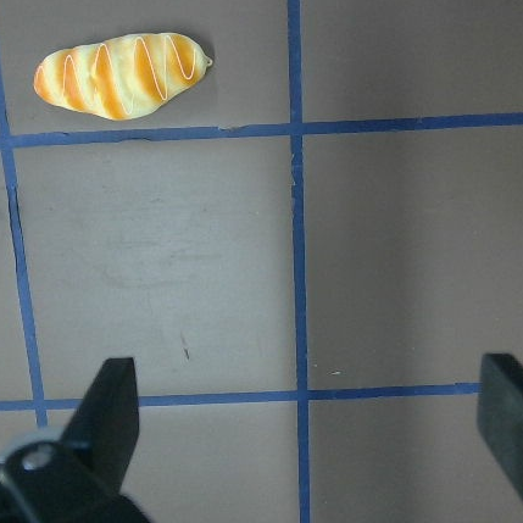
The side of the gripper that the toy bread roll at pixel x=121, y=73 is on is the left.
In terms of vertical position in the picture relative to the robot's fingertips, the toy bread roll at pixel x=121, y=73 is further up.
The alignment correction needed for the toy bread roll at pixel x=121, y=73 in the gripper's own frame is 12.8 centimeters left and 9.6 centimeters up.
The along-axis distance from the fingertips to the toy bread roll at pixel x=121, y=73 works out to 28.8 centimeters.
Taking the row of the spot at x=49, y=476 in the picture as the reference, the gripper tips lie above it.
